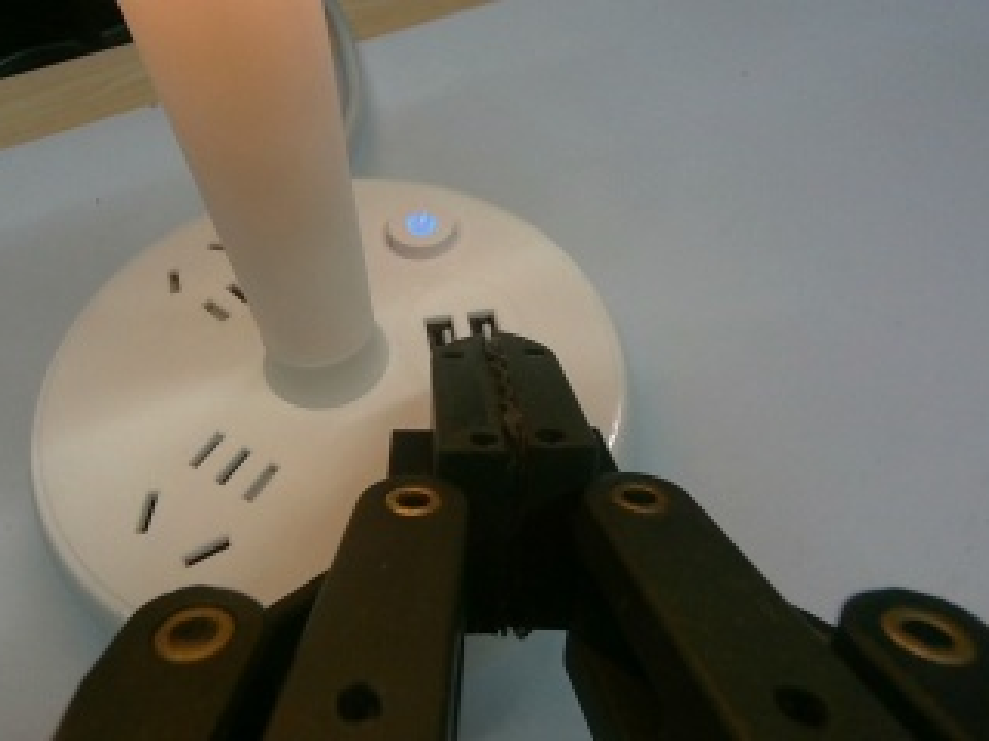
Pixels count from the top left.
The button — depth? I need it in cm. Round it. 15
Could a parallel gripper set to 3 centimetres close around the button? yes
